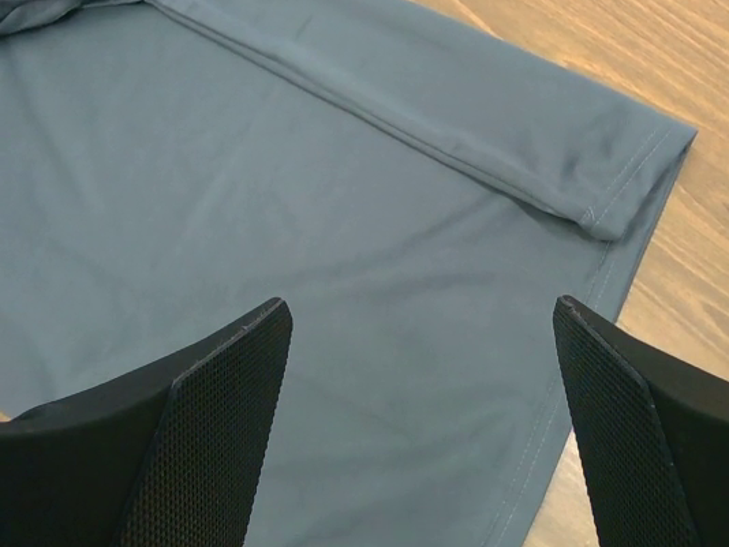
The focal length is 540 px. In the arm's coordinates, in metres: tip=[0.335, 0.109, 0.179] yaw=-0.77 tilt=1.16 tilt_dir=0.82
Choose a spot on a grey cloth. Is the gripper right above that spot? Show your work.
Grey cloth: at (240, 127)
Going straight down, the gripper lands at: (443, 354)
Error right in the image ≈ -0.131 m
Error up in the image ≈ 0.148 m
Image right, in the arm's axes = (cos(yaw), sin(yaw)) = (cos(-0.77), sin(-0.77)) = (0.718, -0.696)
Image up, in the arm's axes = (-sin(yaw), cos(yaw)) = (0.696, 0.718)
Move = error right × image right + error up × image up = -0.131 × (0.718, -0.696) + 0.148 × (0.696, 0.718) = (0.009, 0.197) m
Target = tip + move = (0.335, 0.109) + (0.009, 0.197) = (0.344, 0.306) m
Distance to move = √(0.009² + 0.197²) = 0.197 m
Lined up (within 0.02 m)? 0.197 ≥ 0.02, so no
